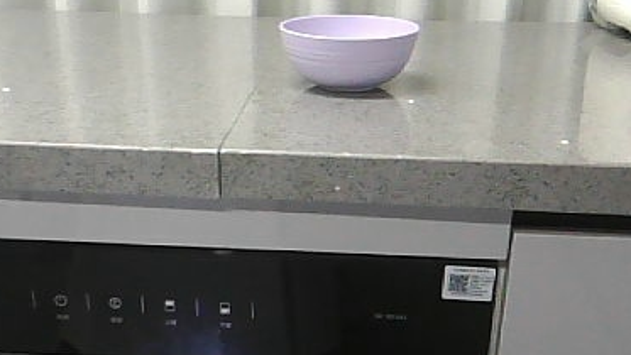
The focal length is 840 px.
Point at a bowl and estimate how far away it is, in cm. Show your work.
Position in the image: (344, 51)
Edges: (286, 53), (410, 53)
Size in the image = 410 - 286 = 124 px
Real size ≈ 11.5 cm
Distance from the camera = focal length × real size / size in the image = 840 × 11.5 / 124 = 77.9 cm
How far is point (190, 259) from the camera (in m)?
0.695
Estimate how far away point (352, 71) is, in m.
0.766
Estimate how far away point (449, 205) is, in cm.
63.3
